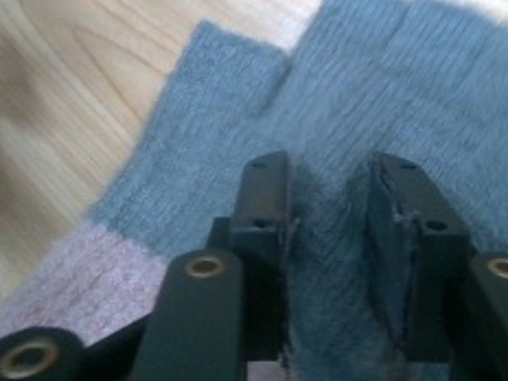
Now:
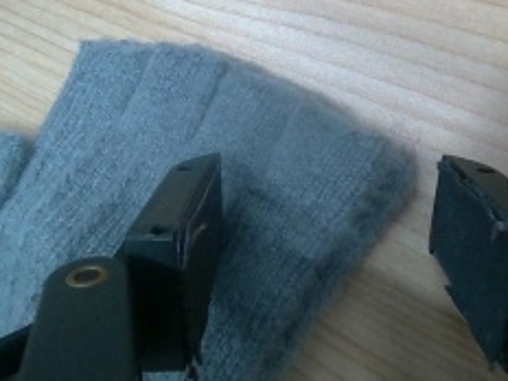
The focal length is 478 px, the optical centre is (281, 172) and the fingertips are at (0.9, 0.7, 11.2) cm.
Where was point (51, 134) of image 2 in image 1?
[309, 57]
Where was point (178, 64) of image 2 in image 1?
[445, 17]
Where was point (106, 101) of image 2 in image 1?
[365, 38]
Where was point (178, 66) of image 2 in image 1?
[445, 19]
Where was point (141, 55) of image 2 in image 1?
[402, 2]
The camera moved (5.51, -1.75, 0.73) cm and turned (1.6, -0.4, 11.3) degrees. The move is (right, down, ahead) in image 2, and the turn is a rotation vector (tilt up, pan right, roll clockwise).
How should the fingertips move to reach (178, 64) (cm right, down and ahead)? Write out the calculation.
Same point in image 1: (445, 17)
Lens distortion: small
Without the rotation = (445, 17) rotated by (-1.6, 0.4, -11.3) degrees = (415, 2)
Parallax in x = 415 - 178 = 237 px
Pixels from centre = 415 - 281 = 134 px
Depth = (focal length * move right - pixels from centre * move ahead) / parallax = (478 * 5.51 - 134 * 0.73) / 237 = (2633.78 - 97.82) / 237 = 2535.96 / 237 = 10.7 cm
Right of the camera = (x - centre x) * depth / focal length = (178 - 281) * 10.7 / 478 = -2.3 cm
Down from the camera = (y - centre y) * depth / focal length = (64 - 172) * 10.7 / 478 = -2.4 cm
From the fingertips = (right, down, depth) - fingertips = (-2.3, -2.4, 10.7) - (0.9, 0.7, 11.2) = (-3.2, -3.1, -0.5) cm
Would closing now pinch that exact spot? no
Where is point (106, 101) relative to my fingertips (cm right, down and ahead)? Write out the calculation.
Same point in image 1: (365, 38)
Lens distortion: small
Without the rotation = (365, 38) rotated by (-1.6, 0.4, -11.3) degrees = (341, 38)
Parallax in x = 341 - 106 = 235 px
Pixels from centre = 341 - 281 = 60 px
Depth = (focal length * move right - pixels from centre * move ahead) / parallax = (478 * 5.51 - 60 * 0.73) / 235 = (2633.78 - 43.8) / 235 = 2589.98 / 235 = 11.0 cm
Right of the camera = (x - centre x) * depth / focal length = (106 - 281) * 11.0 / 478 = -4.0 cm
Down from the camera = (y - centre y) * depth / focal length = (101 - 172) * 11.0 / 478 = -1.6 cm
From the fingertips = (right, down, depth) - fingertips = (-4.0, -1.6, 11.0) - (0.9, 0.7, 11.2) = (-4.9, -2.3, -0.2) cm
Would closing now pinch that exact spot? no
